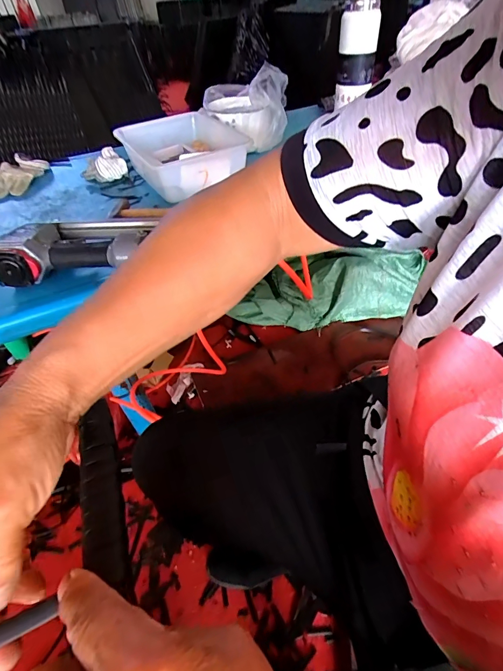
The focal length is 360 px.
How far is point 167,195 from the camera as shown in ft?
2.259

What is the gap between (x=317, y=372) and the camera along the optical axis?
0.998 metres

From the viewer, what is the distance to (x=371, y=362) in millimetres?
1007

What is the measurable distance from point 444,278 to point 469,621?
179 millimetres

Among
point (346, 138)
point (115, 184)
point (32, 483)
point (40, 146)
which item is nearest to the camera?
point (32, 483)

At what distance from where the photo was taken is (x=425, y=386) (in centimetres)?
20.9

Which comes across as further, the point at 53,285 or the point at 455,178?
the point at 53,285

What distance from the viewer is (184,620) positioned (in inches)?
24.95

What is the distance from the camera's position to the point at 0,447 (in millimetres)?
153

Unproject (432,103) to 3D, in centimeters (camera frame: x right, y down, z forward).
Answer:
(9.1, -11.7, 18.1)

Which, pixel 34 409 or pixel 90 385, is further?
pixel 90 385

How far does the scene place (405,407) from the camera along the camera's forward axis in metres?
0.225

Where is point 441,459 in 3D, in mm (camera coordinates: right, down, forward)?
(104, 68, 198)

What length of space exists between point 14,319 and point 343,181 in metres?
0.463

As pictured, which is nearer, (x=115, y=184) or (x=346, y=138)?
(x=346, y=138)

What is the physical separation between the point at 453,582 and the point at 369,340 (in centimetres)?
91.0

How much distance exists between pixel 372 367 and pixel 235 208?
0.859 metres

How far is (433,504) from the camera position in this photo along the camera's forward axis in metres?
0.203

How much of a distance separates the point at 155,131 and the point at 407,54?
1.990 ft

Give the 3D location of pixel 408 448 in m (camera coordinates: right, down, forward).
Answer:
(0.097, 0.070, 0.225)

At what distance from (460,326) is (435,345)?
0.067 feet

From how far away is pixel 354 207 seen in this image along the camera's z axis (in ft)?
0.720

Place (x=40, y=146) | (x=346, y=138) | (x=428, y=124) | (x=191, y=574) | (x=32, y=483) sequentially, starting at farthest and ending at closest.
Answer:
(x=40, y=146) → (x=191, y=574) → (x=346, y=138) → (x=428, y=124) → (x=32, y=483)
